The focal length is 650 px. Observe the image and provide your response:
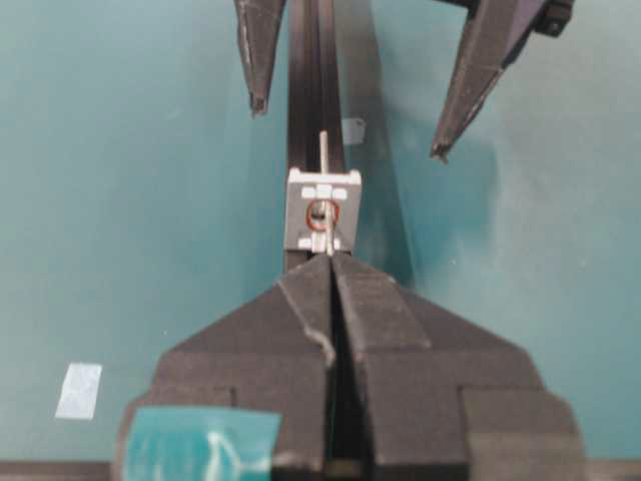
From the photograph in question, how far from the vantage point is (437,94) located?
1.020 ft

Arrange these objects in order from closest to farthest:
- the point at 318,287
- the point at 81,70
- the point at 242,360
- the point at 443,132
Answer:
the point at 242,360 < the point at 318,287 < the point at 443,132 < the point at 81,70

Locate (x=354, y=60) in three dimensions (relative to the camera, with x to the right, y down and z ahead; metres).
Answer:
(0.019, -0.095, 0.325)

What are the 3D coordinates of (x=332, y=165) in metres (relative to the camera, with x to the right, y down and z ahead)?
(0.005, -0.027, 0.206)

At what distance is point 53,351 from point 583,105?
0.848ft

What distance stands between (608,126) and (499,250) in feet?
0.348

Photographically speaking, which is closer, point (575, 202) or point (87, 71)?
point (575, 202)

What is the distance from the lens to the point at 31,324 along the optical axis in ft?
0.681

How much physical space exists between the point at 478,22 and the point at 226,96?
0.129 m

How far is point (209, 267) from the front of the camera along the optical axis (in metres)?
0.228

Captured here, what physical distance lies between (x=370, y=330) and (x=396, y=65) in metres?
0.254

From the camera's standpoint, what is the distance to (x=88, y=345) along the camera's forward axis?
0.669 ft

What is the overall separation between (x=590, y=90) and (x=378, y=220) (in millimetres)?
150

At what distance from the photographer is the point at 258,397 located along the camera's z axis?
76 millimetres

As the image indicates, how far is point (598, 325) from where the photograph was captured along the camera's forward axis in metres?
0.225

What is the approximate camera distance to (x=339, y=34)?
0.341 metres

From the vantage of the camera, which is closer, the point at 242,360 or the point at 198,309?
the point at 242,360

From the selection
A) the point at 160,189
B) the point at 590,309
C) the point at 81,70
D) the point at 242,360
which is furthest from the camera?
the point at 81,70

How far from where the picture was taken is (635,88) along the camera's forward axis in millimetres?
327

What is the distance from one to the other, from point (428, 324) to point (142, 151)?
196mm

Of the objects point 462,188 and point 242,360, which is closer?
point 242,360

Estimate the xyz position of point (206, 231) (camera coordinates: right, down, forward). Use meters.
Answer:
(-0.040, -0.007, 0.239)

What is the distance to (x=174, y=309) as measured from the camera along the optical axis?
215 millimetres
